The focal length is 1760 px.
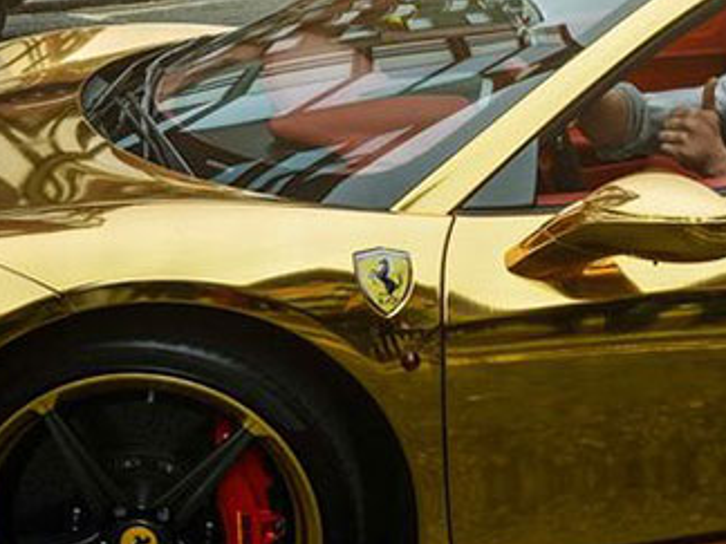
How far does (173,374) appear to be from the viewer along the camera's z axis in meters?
2.66

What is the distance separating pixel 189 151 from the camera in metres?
3.19

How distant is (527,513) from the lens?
283 centimetres

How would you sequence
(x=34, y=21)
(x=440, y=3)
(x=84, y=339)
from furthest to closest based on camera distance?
(x=34, y=21), (x=440, y=3), (x=84, y=339)

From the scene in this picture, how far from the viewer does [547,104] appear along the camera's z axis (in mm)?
2925

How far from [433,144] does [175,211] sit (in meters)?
0.45

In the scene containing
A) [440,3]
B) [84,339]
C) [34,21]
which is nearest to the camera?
[84,339]

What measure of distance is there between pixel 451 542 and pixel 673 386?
43 cm

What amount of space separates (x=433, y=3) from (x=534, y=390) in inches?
39.7

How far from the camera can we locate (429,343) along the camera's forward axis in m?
2.70

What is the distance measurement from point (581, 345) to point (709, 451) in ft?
0.99

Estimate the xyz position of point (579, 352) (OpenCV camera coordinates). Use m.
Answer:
(0.34, 0.12, 2.74)

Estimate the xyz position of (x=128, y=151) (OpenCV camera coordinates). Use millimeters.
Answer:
(-429, -222, 3210)

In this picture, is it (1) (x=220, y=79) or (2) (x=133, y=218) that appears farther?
(1) (x=220, y=79)

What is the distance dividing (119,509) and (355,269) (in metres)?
0.53

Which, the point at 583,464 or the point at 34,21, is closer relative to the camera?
the point at 583,464

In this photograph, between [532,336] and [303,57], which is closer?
[532,336]

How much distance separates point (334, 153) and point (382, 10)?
64cm

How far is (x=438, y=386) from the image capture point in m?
2.72

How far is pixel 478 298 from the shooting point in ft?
8.90

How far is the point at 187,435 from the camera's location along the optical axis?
274cm

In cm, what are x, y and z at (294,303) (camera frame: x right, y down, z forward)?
(-10, 5, 269)

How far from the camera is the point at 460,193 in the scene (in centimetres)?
283
